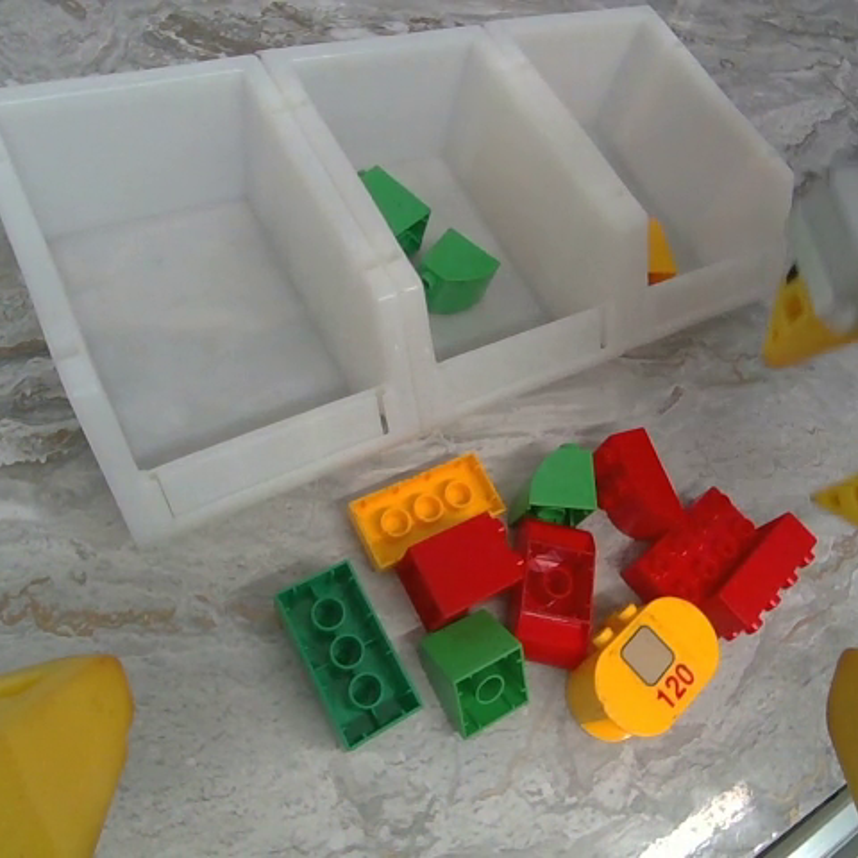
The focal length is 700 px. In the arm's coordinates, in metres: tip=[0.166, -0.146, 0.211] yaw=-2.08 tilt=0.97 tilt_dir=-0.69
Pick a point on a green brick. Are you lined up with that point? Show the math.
Green brick: pixel (347, 653)
Going straight down, the gripper lands at: (341, 767)
Error right in the picture ≈ -0.002 m
Error up in the picture ≈ 0.039 m
Picture right, in the arm's axes = (cos(yaw), sin(yaw)) = (cos(-2.08), sin(-2.08)) = (-0.487, -0.873)
Picture up, in the arm's axes = (-sin(yaw), cos(yaw)) = (0.873, -0.487)
Move = error right × picture right + error up × picture up = -0.002 × (-0.487, -0.873) + 0.039 × (0.873, -0.487) = (0.035, -0.017) m
Goal = tip + move = (0.166, -0.146) + (0.035, -0.017) = (0.201, -0.163) m
Length of the move = √(0.035² + (-0.017)²) = 0.039 m
Lined up (within 0.02 m)? 0.039 ≥ 0.02, so no
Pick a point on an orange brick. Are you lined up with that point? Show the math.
Orange brick: pixel (424, 508)
Going straight down, the gripper lands at: (341, 767)
Error right in the picture ≈ 0.027 m
Error up in the picture ≈ 0.104 m
Picture right, in the arm's axes = (cos(yaw), sin(yaw)) = (cos(-2.08), sin(-2.08)) = (-0.487, -0.873)
Picture up, in the arm's axes = (-sin(yaw), cos(yaw)) = (0.873, -0.487)
Move = error right × picture right + error up × picture up = 0.027 × (-0.487, -0.873) + 0.104 × (0.873, -0.487) = (0.078, -0.074) m
Goal = tip + move = (0.166, -0.146) + (0.078, -0.074) = (0.244, -0.220) m
Length of the move = √(0.078² + (-0.074)²) = 0.108 m
Lined up (within 0.02 m)? 0.108 ≥ 0.02, so no
